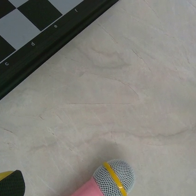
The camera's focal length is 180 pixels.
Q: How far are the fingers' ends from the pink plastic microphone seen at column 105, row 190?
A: It measures 14.0 cm.
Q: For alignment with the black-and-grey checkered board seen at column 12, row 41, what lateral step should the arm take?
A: 11.9 cm left, more or less.
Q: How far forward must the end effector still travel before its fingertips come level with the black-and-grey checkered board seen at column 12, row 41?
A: About 16.4 cm, forward only.
